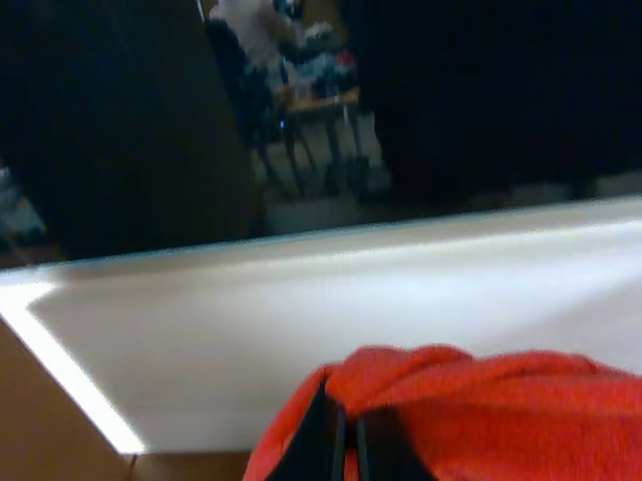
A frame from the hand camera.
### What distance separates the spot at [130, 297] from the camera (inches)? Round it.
I'd estimate 23 inches.

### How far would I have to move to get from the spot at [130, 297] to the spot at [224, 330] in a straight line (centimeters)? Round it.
Estimated: 13 centimeters.

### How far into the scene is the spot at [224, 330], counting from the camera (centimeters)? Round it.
That's 59 centimeters.

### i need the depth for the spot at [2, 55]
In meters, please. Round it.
The spot at [2, 55] sits about 0.49 meters away.

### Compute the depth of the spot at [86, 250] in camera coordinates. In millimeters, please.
Depth: 621 millimeters.

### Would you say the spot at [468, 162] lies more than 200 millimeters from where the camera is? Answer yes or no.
yes

